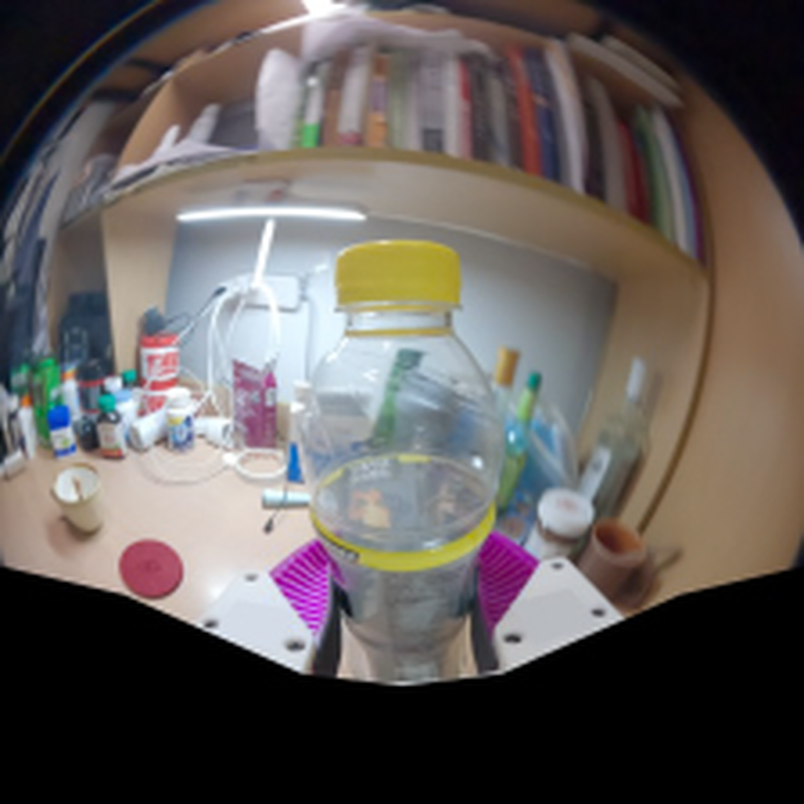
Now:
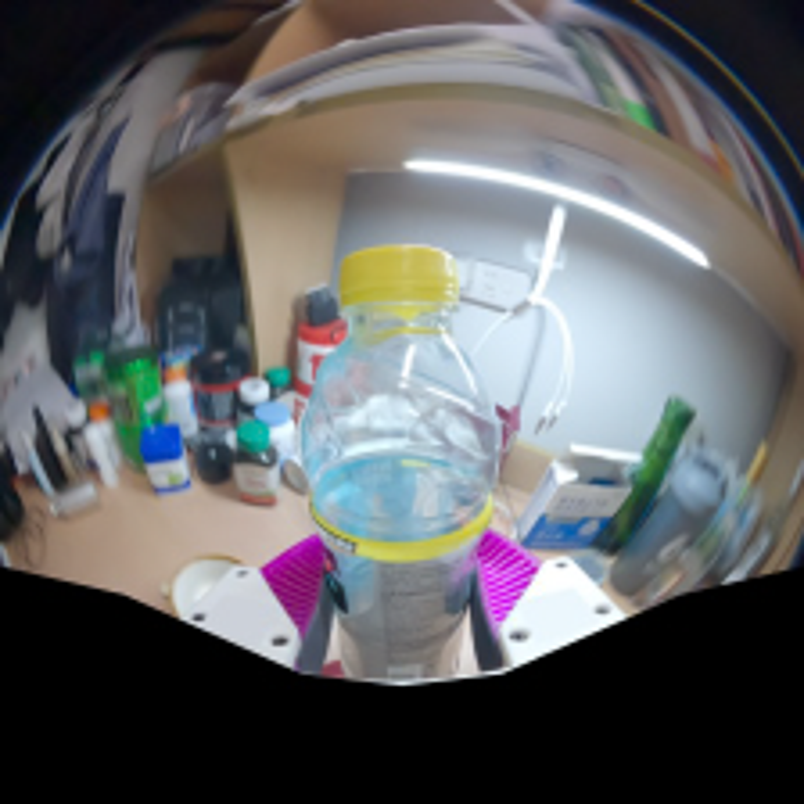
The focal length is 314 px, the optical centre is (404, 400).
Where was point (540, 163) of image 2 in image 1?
[240, 199]
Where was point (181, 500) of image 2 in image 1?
[69, 460]
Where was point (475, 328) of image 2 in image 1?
[262, 326]
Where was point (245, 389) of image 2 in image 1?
[107, 383]
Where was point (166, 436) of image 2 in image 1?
[61, 410]
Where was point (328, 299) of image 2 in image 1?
[157, 315]
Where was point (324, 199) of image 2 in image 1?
[160, 243]
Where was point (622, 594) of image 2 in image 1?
hidden
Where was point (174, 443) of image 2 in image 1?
[65, 414]
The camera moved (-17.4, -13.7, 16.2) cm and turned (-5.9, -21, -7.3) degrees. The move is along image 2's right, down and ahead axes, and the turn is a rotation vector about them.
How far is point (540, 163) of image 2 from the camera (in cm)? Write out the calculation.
Match in image 1: (240, 199)
Lens distortion: too large to triangulate
Estimated depth ≈ 17.9 cm
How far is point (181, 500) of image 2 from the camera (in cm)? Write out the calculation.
Match in image 1: (69, 460)
Lens distortion: too large to triangulate
Estimated depth ≈ 33.0 cm
